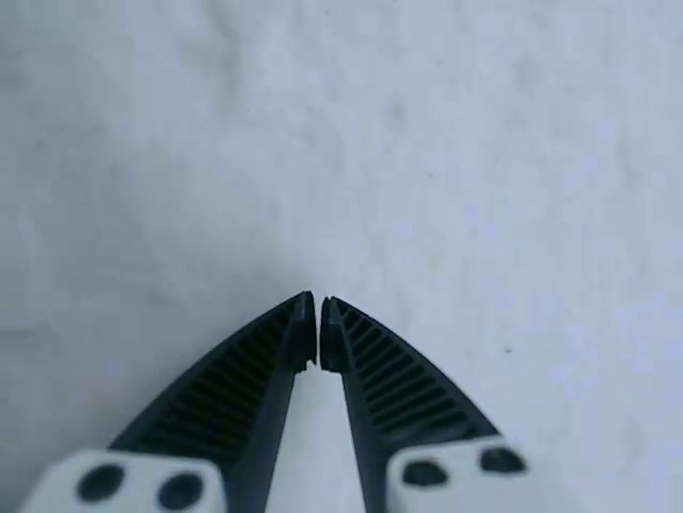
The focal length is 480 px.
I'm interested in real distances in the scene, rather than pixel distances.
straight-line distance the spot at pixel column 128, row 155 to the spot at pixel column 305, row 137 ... 55 millimeters.
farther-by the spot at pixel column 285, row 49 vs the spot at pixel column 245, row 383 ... 59 millimeters.
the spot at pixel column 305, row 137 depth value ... 158 millimeters.
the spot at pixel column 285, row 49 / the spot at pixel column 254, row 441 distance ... 123 millimeters.
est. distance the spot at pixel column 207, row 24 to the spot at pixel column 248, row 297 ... 87 millimeters.
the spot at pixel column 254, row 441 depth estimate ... 87 millimeters.
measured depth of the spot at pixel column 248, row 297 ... 150 millimeters.
